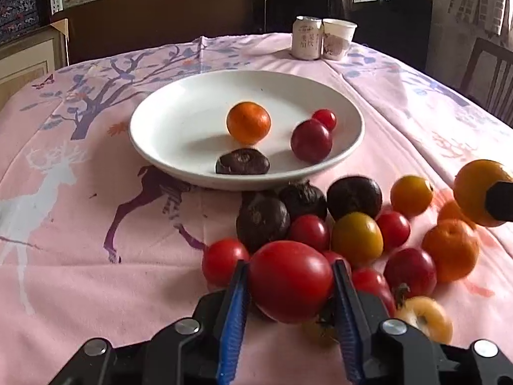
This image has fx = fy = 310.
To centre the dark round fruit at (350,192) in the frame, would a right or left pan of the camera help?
right
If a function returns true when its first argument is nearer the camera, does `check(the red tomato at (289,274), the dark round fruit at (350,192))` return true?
yes
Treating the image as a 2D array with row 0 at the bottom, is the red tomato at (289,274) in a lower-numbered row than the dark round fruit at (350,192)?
yes
